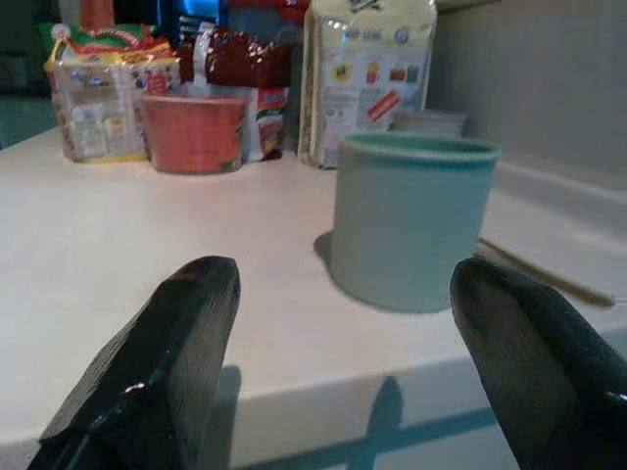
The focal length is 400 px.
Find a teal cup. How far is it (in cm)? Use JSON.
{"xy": [410, 219], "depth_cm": 18.4}
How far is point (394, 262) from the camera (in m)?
0.20
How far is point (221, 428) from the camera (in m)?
0.14
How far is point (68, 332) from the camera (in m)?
0.17
